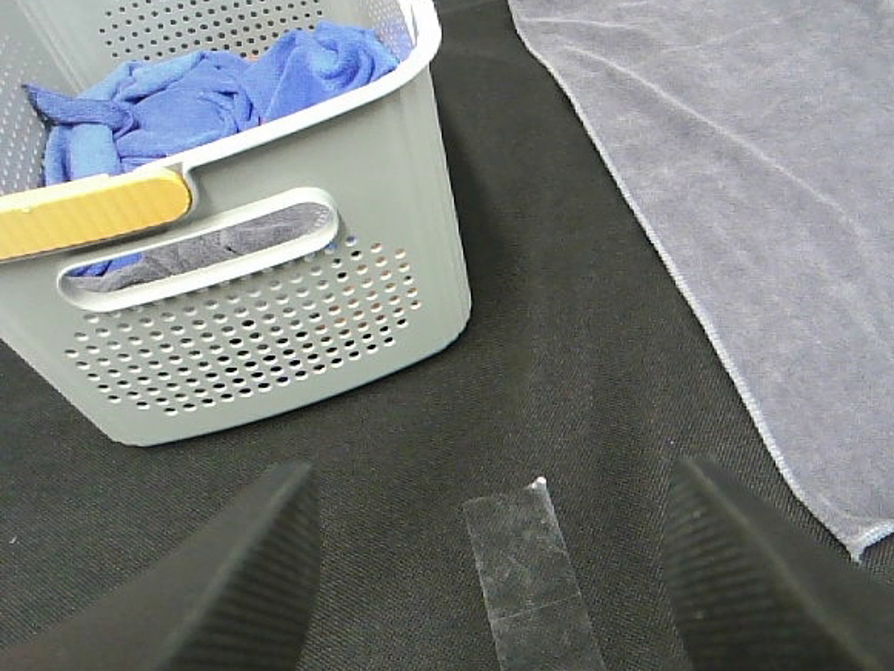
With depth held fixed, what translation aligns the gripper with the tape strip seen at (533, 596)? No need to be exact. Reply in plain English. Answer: 2 cm to the right and 18 cm down to line up with the tape strip seen at (533, 596).
